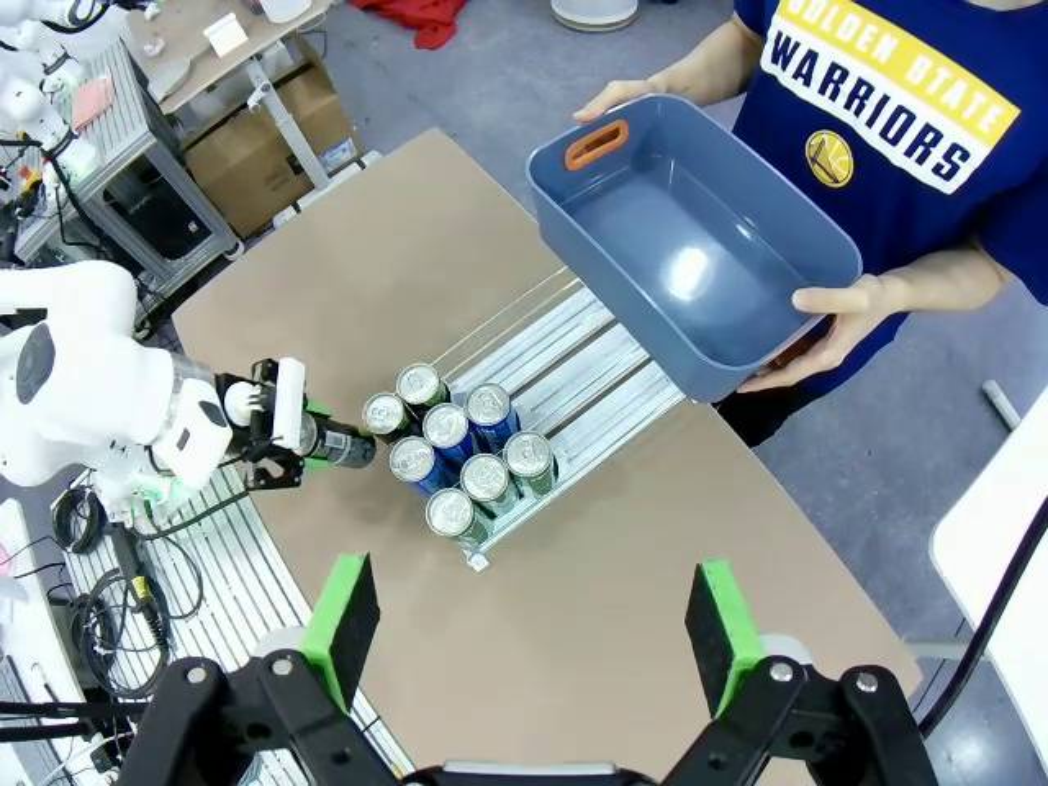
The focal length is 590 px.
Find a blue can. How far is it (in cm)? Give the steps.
Pixel: (488, 408)
Edges: (475, 428), (511, 403)
Apparent size = sqrt((511 - 475)^2 + (428 - 403)^2) = 44 px
Real size: about 4.9 cm
Distance from the camera = focal length * real size / apparent size = 590 * 4.9 / 44 = 65.7 cm
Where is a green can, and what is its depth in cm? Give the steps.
Pixel: (529, 457)
Edges: (512, 472), (552, 454)
Apparent size = sqrt((552 - 512)^2 + (472 - 454)^2) = 44 px
Real size: about 4.7 cm
Distance from the camera = focal length * real size / apparent size = 590 * 4.7 / 44 = 63.0 cm
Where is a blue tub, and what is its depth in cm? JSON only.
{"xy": [675, 221], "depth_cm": 59.6}
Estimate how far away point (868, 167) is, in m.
0.49
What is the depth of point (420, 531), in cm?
75.9
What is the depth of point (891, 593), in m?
1.46
